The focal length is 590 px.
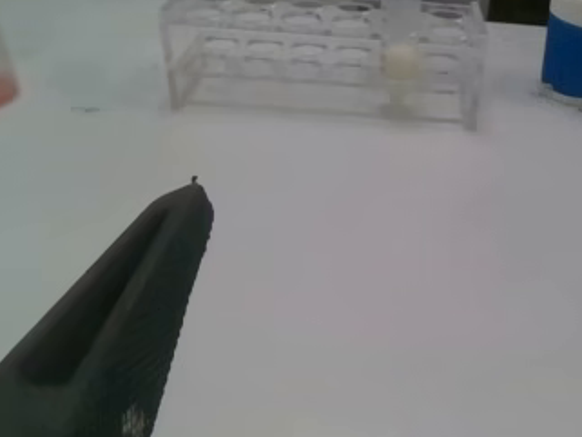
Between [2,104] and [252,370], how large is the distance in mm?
331

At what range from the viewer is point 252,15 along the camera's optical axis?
1.520 feet

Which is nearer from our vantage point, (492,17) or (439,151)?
(439,151)

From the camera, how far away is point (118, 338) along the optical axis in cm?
8.3

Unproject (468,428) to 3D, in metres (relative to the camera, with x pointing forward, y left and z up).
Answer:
(0.243, -0.077, -0.091)

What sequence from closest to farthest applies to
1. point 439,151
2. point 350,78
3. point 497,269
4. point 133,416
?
point 133,416 < point 497,269 < point 439,151 < point 350,78

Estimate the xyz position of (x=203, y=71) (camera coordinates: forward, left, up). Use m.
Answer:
(0.497, 0.068, 0.119)

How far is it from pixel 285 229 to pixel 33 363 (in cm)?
28.0

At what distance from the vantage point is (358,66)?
0.47 metres

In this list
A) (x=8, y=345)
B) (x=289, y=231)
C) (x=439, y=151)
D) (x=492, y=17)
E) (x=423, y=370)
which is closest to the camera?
(x=423, y=370)

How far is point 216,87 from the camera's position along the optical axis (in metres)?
0.50

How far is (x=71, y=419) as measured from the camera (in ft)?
0.23

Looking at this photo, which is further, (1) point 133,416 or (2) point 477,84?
(2) point 477,84

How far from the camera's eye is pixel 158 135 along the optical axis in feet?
1.47

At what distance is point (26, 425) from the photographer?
0.07 m

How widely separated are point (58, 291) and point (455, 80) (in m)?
0.34

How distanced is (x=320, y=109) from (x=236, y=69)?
0.08m

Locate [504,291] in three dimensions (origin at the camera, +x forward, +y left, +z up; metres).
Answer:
(0.308, -0.117, -0.040)

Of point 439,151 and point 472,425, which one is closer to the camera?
point 472,425

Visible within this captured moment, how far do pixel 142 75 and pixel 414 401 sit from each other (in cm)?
38.1

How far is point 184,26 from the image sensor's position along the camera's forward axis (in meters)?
0.45

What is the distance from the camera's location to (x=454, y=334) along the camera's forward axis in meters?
0.28

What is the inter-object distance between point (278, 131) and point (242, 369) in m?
0.22
